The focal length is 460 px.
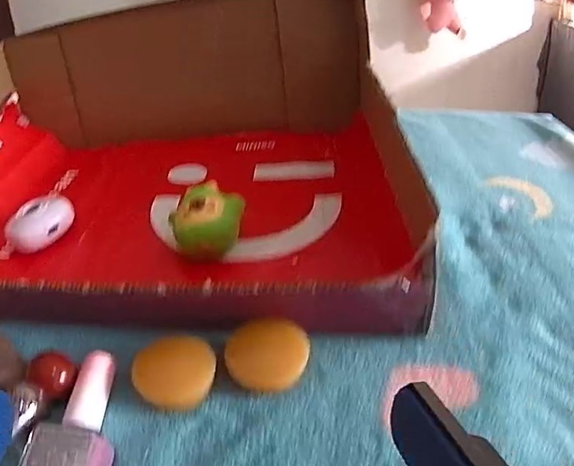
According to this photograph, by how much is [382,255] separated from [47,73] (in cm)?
37.2

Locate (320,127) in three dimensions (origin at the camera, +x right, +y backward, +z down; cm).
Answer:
(3.3, -43.2, -10.0)

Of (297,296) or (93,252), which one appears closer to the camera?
(297,296)

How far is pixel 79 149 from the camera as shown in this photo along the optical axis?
448 millimetres

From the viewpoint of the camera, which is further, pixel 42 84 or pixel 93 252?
pixel 42 84

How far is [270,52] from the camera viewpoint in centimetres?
39.5

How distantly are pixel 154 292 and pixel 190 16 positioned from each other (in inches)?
11.25

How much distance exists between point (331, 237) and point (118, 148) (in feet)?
0.85

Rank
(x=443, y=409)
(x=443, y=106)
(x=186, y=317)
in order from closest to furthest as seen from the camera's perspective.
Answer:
(x=443, y=409) < (x=186, y=317) < (x=443, y=106)

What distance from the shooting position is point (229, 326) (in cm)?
22.4

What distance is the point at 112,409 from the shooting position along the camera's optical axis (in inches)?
7.51

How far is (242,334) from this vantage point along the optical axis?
208 millimetres

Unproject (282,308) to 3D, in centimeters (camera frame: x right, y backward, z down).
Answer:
(-0.2, -20.8, 3.4)

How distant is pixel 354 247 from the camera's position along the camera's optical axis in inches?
11.05

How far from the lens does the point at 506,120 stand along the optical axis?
0.49m

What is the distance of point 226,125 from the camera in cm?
43.5

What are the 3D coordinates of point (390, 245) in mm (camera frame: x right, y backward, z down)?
(59, -257, 6)

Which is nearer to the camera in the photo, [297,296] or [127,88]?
[297,296]

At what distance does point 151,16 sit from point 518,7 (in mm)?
1417

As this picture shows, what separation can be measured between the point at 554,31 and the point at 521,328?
1521 mm

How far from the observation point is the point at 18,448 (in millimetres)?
163

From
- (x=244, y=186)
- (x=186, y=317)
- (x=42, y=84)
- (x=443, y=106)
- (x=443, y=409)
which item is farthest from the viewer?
(x=443, y=106)

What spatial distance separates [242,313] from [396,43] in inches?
54.91
